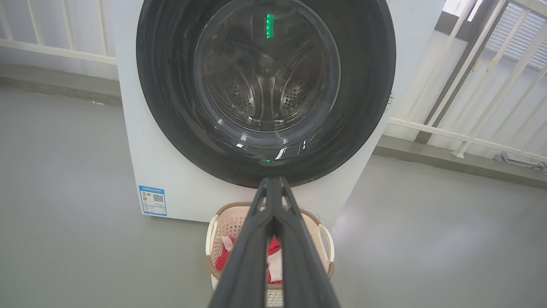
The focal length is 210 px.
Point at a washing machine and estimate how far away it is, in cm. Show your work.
Location: (265, 80)
Opposite edges: (124, 113), (389, 113)
Apparent span = 389 - 124 = 265 px
Actual span ≈ 57.2 cm
Depth = focal length × actual span / apparent span = 210 × 57.2 / 265 = 45.3 cm
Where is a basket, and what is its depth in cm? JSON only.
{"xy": [227, 221], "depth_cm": 54.6}
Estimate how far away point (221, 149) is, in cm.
45.9
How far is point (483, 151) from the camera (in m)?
1.54
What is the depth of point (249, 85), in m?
0.46
